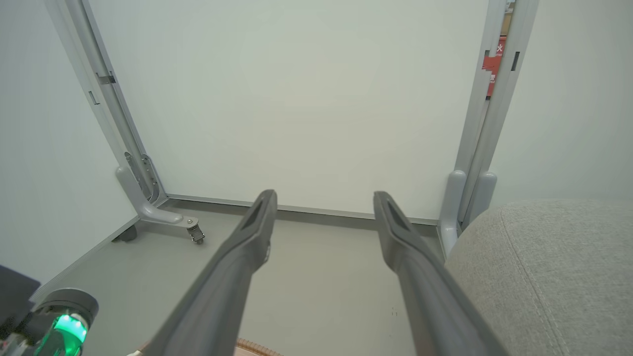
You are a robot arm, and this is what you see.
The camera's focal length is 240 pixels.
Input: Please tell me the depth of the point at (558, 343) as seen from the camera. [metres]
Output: The point at (558, 343) sits about 0.167 m away.
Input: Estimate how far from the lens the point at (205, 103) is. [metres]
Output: That's 0.665 m.
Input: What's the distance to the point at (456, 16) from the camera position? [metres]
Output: The camera is 0.445 m from the point at (456, 16).
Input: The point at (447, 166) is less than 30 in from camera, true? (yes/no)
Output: Yes.
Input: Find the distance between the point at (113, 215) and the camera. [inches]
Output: That's 27.1 in.
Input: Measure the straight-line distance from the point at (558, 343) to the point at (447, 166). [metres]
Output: Straight line: 0.462 m.
